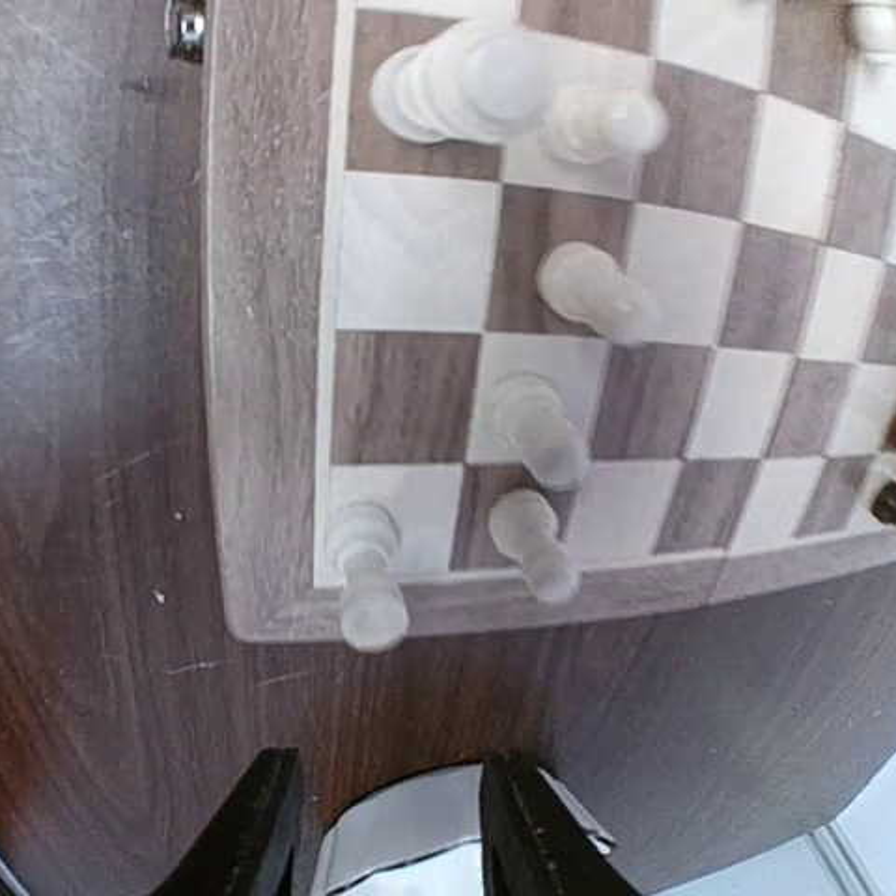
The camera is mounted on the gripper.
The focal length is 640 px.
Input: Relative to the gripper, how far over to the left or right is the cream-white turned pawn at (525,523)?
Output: Best guess: 3.0 centimetres to the right.
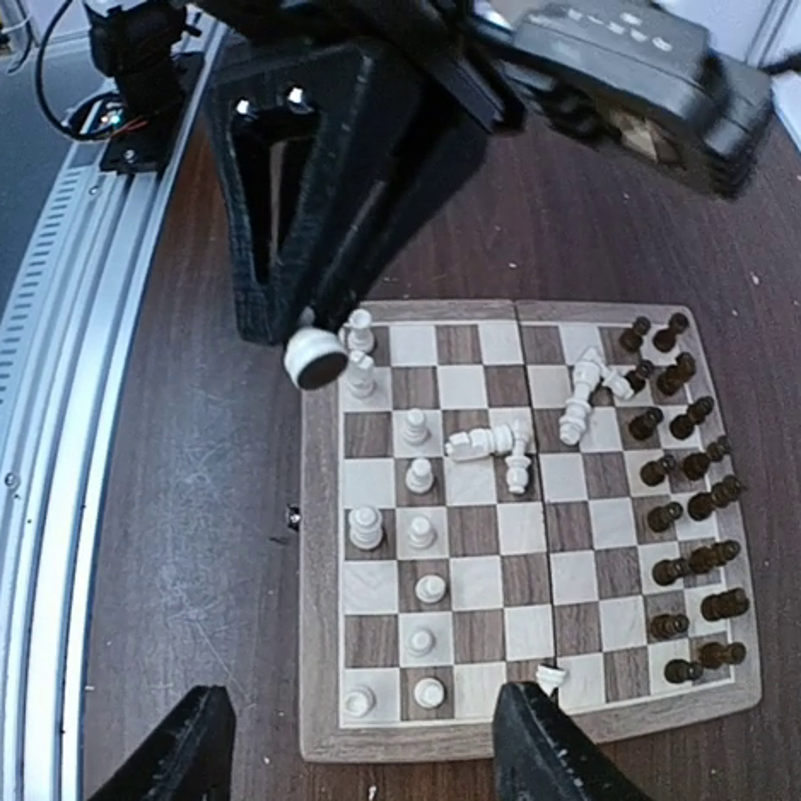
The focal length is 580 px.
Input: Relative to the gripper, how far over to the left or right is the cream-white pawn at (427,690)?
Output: Best guess: 3.7 centimetres to the right.
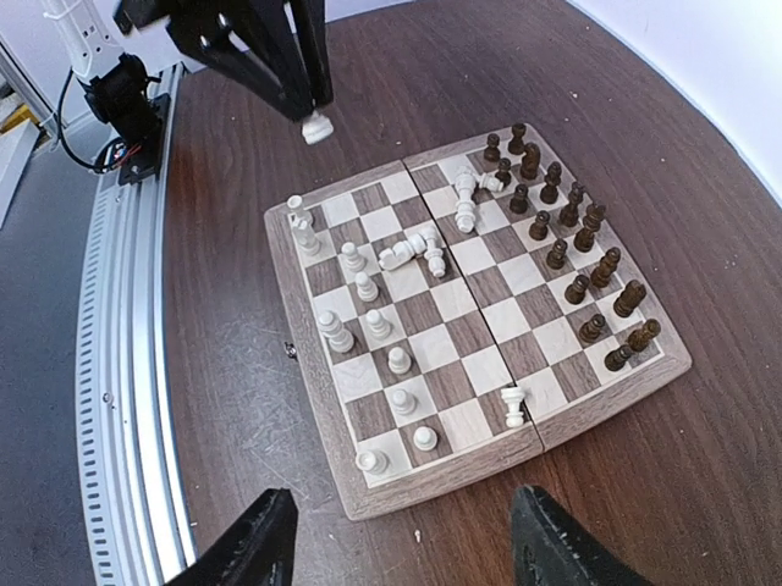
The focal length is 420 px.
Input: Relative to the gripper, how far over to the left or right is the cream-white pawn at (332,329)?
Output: Best guess: 4.7 centimetres to the left.
